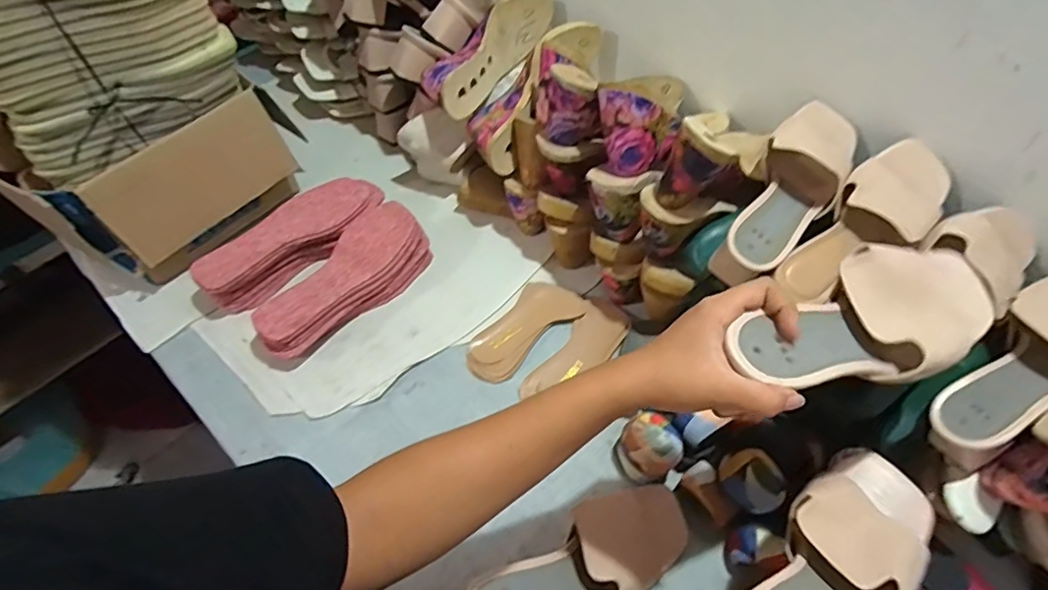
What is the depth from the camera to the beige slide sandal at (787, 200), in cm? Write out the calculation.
Edges: (833, 109), (748, 270)
Physical size parallel to the image plane ≈ 18.4 cm
Size in the image = √((833 − 748)² + (270 − 109)²) = 182 px
Focal length ≈ 550 px
Distance = focal length × physical size ÷ size in the image = 550 × 18.4 ÷ 182 = 55.6 cm
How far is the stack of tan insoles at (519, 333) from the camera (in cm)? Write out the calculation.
Edges: (471, 374), (570, 290)
Physical size parallel to the image plane ≈ 16.4 cm
Size in the image = √((570 − 471)² + (374 − 290)²) = 130 px
Distance = focal length × physical size ÷ size in the image = 550 × 16.4 ÷ 130 = 69.4 cm
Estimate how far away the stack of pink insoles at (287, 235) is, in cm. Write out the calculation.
Edges: (205, 294), (374, 185)
Physical size parallel to the image plane ≈ 27.8 cm
Size in the image = √((374 − 205)² + (294 − 185)²) = 201 px
Distance = focal length × physical size ÷ size in the image = 550 × 27.8 ÷ 201 = 76.1 cm
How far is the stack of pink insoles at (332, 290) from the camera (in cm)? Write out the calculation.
Edges: (268, 351), (416, 219)
Physical size parallel to the image plane ≈ 25.7 cm
Size in the image = √((416 − 268)² + (351 − 219)²) = 198 px
Distance = focal length × physical size ÷ size in the image = 550 × 25.7 ÷ 198 = 71.4 cm
